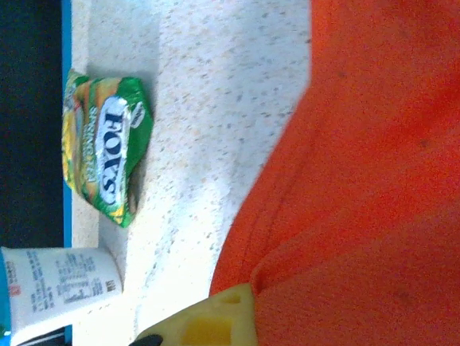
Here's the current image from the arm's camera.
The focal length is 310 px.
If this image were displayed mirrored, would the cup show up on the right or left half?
right
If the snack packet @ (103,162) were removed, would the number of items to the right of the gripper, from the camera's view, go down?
no
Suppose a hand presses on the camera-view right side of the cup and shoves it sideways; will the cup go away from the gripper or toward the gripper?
away from the gripper
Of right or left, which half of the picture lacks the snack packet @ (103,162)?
right
